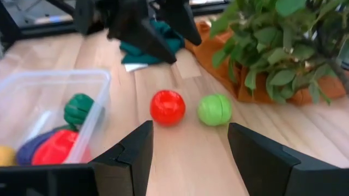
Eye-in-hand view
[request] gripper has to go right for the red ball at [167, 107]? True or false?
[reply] False.
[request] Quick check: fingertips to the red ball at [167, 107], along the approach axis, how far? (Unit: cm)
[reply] 13.6cm.
